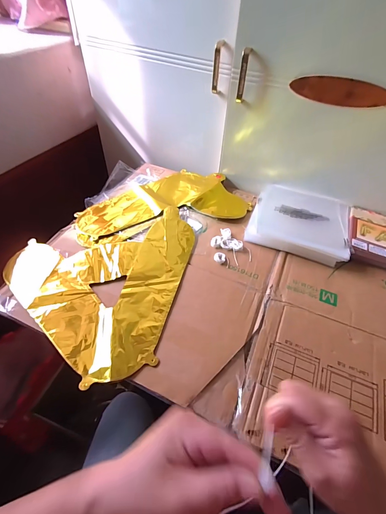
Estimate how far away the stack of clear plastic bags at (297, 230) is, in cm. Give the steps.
Endpoints: (248, 222), (350, 253)
True size ≈ 26.0 cm
Size in the image = sqrt((350 - 248)^2 + (253 - 222)^2) = 107 px
Focal length ≈ 270 px
Distance from the camera = focal length * true size / size in the image = 270 * 26.0 / 107 = 65.6 cm
